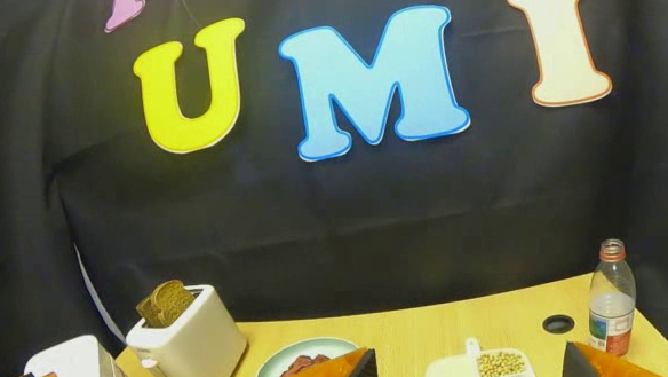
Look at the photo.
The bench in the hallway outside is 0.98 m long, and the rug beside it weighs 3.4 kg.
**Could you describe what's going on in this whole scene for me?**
A light-coloured table stands in front of a black curtain decorated with big colourful letters, including a yellow U and a blue M. On the table are a white toaster with dark bread sticking out, a plate of reddish-brown food, a white container of small pale beans or grains, and a bottle. Two orange and black gripper fingers poke in along the bottom edge.

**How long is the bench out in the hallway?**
The hallway bench is 0.98 m long.

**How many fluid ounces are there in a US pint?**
16 US fluid ounces

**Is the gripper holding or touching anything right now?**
Nothing that can be seen

**How far is the surface at x=323, y=130 from me, looking through this camera (cm)? Number only.**
69.7

**What's the straight distance from the surface at x=496, y=277 over to the white toaster located at x=188, y=343 (cm)? Number only.**
59.5

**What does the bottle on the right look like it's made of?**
Clear plastic

**What's the additional depth of the surface at x=303, y=298 compared with the white toaster located at x=188, y=343 (cm)? Number only.**
25.3

**I need to know which is nearer the camera, the surface at x=199, y=355 or the surface at x=215, y=75.**
surface at x=199, y=355

